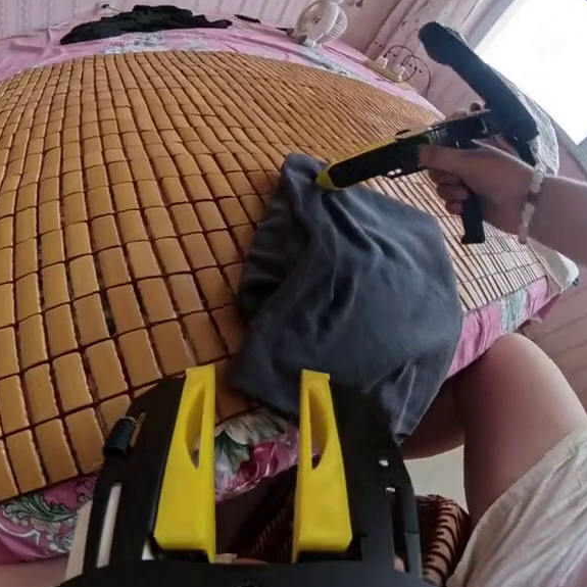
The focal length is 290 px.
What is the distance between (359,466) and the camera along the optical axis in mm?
71

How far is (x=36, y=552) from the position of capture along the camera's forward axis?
0.315ft

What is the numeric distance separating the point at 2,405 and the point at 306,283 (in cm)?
27.6

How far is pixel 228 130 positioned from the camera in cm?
41.5

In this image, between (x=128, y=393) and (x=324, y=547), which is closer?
(x=324, y=547)

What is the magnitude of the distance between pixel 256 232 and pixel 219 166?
4.73 inches

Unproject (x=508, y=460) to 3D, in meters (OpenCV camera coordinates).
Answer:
(0.290, 0.190, 0.270)

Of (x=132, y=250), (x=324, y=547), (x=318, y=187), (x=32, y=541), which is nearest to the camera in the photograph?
(x=324, y=547)

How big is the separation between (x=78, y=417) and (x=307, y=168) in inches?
14.43

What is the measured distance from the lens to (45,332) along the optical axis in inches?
6.76

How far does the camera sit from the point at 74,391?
0.156m

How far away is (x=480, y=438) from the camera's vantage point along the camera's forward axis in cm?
33.7

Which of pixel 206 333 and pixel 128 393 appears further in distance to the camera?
pixel 206 333

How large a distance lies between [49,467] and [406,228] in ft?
1.615

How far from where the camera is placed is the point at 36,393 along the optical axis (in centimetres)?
14.5

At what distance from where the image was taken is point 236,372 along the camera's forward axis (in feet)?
0.692

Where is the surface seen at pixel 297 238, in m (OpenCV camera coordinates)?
(0.005, -0.058, 0.302)

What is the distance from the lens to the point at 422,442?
501 millimetres

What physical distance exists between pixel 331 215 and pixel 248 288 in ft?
0.465

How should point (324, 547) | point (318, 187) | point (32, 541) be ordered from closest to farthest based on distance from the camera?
point (324, 547) → point (32, 541) → point (318, 187)

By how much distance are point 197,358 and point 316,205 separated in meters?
0.218

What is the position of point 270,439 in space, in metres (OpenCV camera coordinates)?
(-0.017, 0.116, 0.209)

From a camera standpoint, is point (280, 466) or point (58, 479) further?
point (280, 466)
